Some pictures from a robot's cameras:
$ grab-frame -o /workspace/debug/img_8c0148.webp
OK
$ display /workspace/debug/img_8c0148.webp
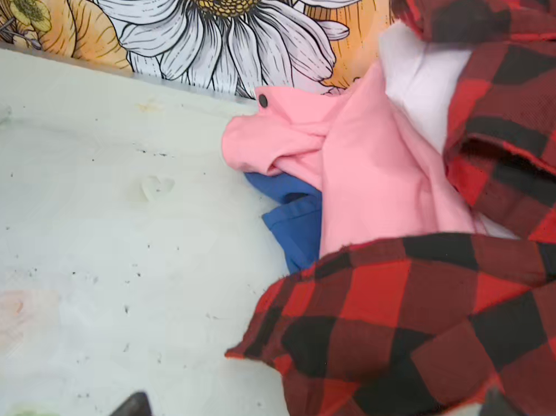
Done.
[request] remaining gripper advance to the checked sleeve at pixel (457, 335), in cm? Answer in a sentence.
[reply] I'd say 8.2 centimeters.
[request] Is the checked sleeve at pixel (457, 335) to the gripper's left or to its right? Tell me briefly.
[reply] Hmm, right.
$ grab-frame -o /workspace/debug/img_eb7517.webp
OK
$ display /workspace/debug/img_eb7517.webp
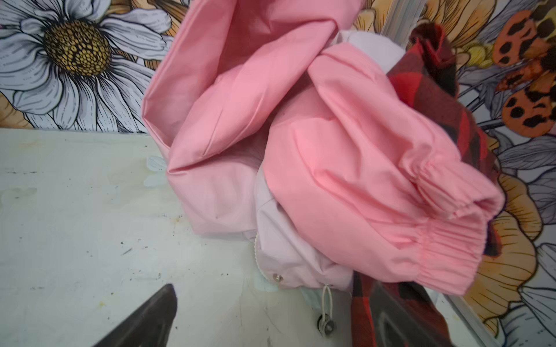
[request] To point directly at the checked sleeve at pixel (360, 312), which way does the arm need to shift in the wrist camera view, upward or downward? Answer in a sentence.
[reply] Move down in the image.
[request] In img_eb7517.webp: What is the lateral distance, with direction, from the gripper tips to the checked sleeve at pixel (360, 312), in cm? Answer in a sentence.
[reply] It's 7.2 centimeters to the right.
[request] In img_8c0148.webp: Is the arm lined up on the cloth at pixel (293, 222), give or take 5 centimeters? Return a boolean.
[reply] false
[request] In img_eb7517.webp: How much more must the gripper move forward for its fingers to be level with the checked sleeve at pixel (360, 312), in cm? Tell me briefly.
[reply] About 3.3 centimeters along the axis.
